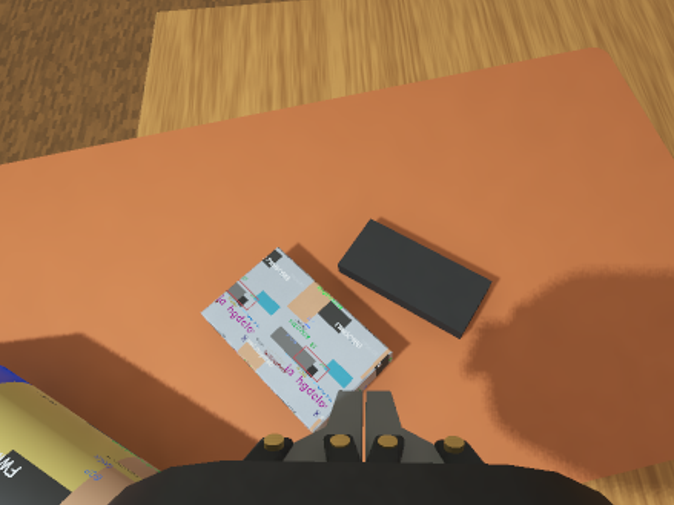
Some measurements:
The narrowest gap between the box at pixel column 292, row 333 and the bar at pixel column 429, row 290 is 0.016 metres.
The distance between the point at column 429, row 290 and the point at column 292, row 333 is 0.072 metres.
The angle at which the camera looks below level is 62°.
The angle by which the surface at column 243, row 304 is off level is 0°.
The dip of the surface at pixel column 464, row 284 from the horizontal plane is 0°.
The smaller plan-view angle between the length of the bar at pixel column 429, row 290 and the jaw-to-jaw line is 32°.
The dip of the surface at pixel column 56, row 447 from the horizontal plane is 46°.
